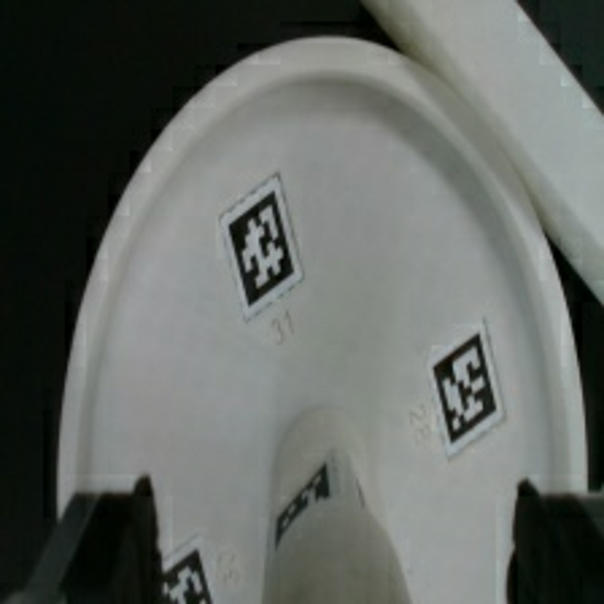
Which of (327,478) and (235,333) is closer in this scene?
(327,478)

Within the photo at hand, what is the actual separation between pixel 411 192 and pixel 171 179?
0.09 m

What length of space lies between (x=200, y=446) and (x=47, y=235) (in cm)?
7.7

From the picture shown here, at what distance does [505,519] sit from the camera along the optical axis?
17.9 centimetres

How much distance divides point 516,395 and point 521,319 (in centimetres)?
1.8

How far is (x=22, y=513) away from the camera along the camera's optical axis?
0.18 m

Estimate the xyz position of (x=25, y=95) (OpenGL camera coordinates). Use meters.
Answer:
(-0.109, 0.044, -0.165)

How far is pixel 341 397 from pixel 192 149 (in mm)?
80

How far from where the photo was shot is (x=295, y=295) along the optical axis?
17.1cm

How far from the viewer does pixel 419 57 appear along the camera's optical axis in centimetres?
15.5

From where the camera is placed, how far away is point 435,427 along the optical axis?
17.6cm

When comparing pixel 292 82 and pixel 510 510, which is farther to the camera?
pixel 510 510

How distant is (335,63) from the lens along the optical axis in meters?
0.15

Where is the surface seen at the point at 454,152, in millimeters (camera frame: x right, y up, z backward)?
(56, 31, -162)

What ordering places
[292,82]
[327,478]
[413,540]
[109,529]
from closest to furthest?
[109,529] → [327,478] → [292,82] → [413,540]

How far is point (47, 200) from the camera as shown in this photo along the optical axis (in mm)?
168

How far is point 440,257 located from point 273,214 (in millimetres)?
68

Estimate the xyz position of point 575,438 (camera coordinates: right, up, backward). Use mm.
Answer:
(106, -31, -168)

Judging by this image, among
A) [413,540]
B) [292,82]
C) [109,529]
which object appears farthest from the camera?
[413,540]

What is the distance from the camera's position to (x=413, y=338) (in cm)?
17.3

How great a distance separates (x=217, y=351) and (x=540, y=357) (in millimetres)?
130

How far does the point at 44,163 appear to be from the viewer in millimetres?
167
